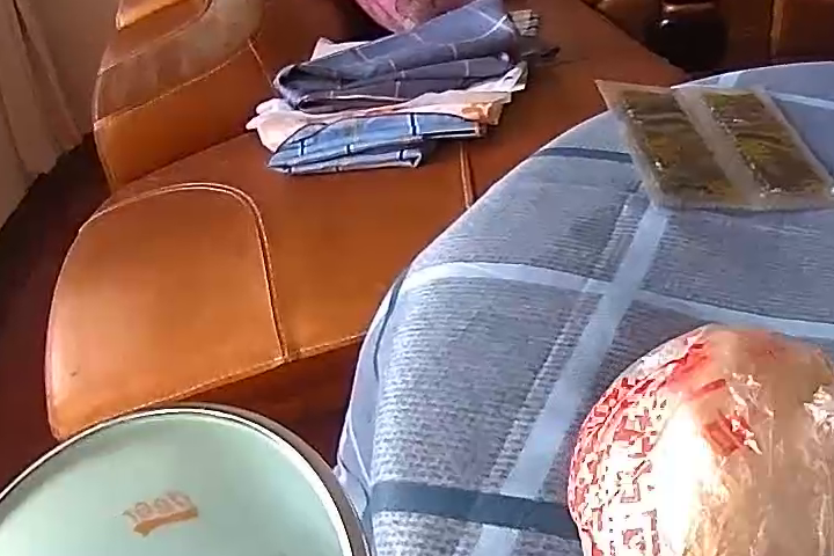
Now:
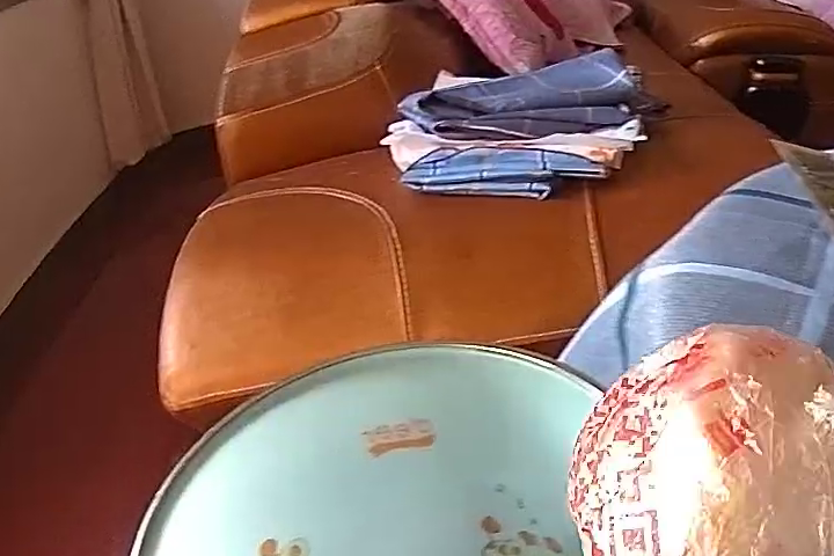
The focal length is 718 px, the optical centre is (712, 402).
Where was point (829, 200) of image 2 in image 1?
[656, 152]
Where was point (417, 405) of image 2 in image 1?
[173, 477]
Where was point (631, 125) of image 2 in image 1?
[512, 74]
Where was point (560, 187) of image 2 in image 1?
[432, 151]
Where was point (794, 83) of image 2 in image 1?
[709, 13]
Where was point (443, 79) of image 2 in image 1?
[320, 48]
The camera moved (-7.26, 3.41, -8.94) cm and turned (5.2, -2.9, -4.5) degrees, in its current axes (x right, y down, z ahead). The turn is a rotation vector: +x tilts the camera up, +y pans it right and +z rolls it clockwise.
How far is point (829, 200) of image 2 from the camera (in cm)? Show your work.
Same point in image 1: (656, 152)
Lens distortion: too large to triangulate
Depth ~ 42.1 cm
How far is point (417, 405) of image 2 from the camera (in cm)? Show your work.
Same point in image 1: (173, 477)
Lens distortion: too large to triangulate
Depth ~ 33.1 cm
